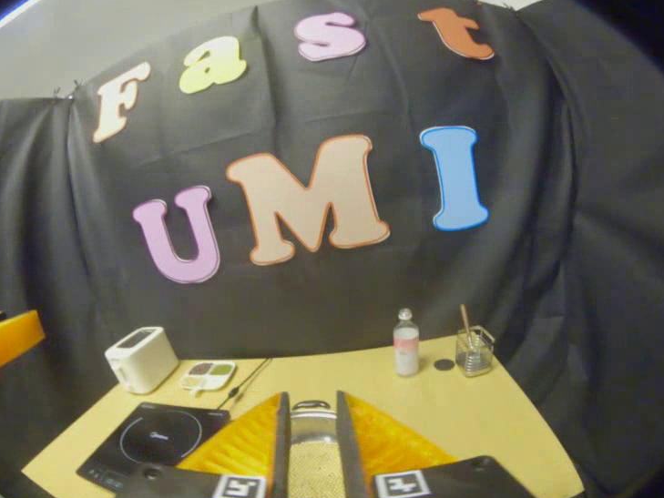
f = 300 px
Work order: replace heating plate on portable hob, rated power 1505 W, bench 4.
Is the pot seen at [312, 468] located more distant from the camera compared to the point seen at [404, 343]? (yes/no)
No

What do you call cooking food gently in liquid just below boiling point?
Simmering

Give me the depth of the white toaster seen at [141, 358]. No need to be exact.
Roughly 633 millimeters

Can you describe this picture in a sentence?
A gripper with orange fingers is in front of a pale yellow table holding a white toaster, a black cooktop, a divided dish, a bottle and a wire holder, with colourful letters on a black curtain behind.

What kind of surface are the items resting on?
They are on a pale yellow tabletop.

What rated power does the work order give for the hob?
1505 W

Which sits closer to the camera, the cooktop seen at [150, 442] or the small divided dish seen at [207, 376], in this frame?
The cooktop

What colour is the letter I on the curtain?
The letter I is blue.

